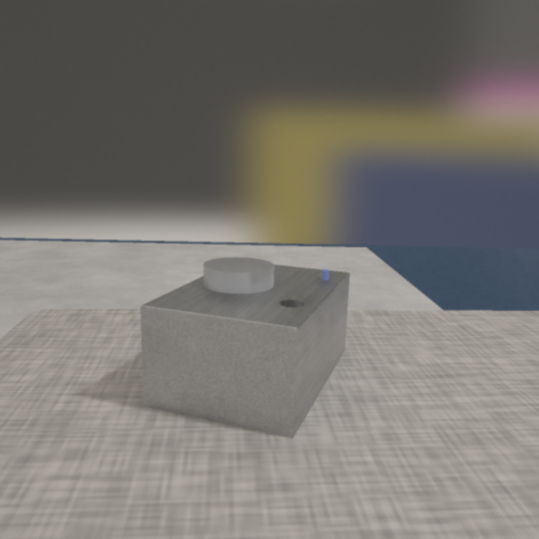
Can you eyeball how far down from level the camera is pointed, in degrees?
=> 13
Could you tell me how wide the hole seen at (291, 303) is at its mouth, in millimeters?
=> 14
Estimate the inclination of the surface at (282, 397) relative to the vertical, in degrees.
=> 0
